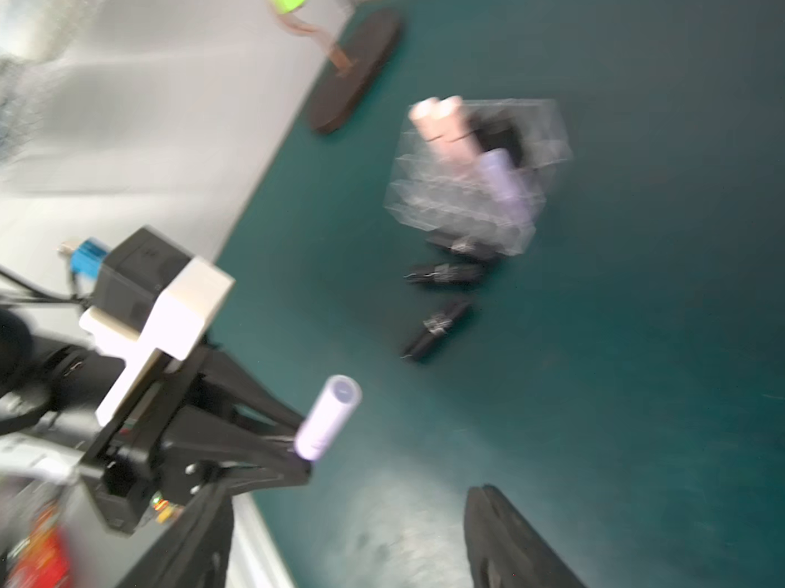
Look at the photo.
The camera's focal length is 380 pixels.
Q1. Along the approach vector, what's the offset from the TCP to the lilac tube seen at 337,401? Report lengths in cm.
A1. 8.1 cm

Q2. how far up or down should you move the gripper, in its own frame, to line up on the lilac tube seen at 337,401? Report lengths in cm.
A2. 3.9 cm down

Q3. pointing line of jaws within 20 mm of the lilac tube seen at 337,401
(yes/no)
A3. no

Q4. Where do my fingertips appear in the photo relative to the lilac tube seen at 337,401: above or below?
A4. below

